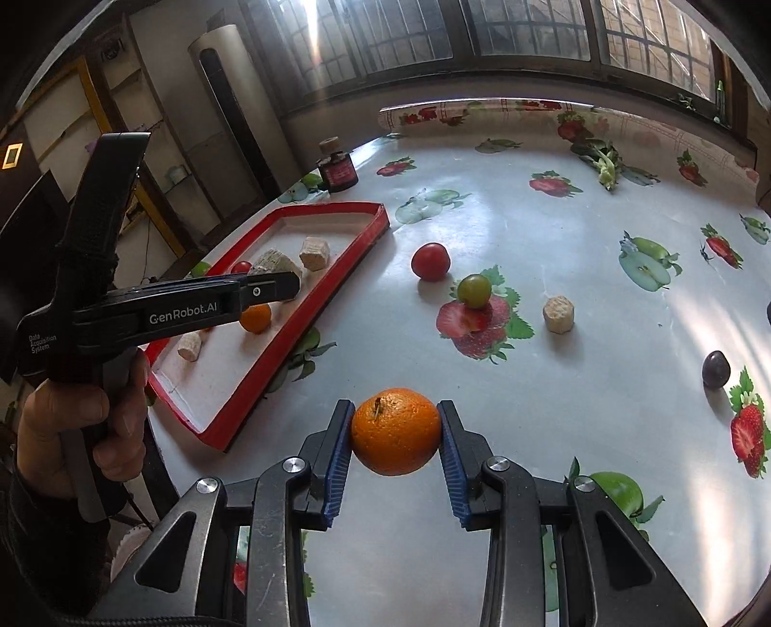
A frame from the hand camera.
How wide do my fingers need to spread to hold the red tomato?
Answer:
3.4 cm.
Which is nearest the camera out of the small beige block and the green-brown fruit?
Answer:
The small beige block.
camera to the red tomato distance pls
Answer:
24.1 cm.
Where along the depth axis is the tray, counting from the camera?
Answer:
26.3 cm.
